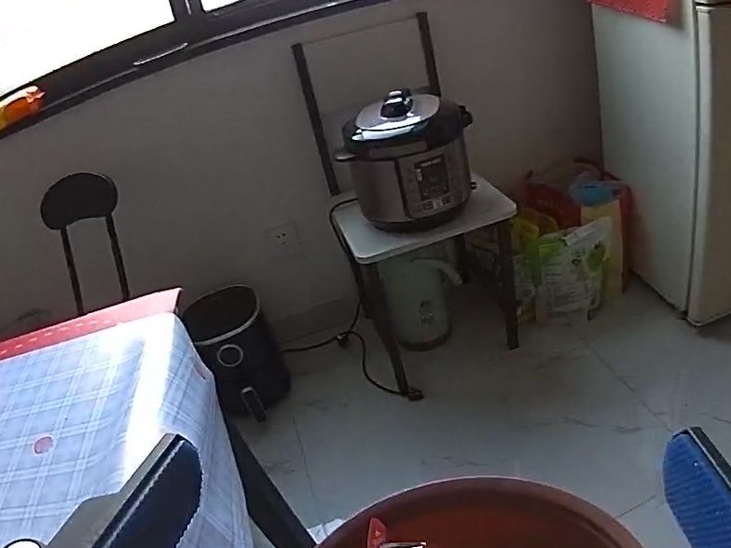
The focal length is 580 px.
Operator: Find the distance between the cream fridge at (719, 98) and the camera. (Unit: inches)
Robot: It's roughly 43.3 in from the lens.
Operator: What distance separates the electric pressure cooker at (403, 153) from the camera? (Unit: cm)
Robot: Its depth is about 117.8 cm.
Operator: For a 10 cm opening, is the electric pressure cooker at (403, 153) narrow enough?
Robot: no
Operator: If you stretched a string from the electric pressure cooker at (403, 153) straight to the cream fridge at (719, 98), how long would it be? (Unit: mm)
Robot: approx 704 mm
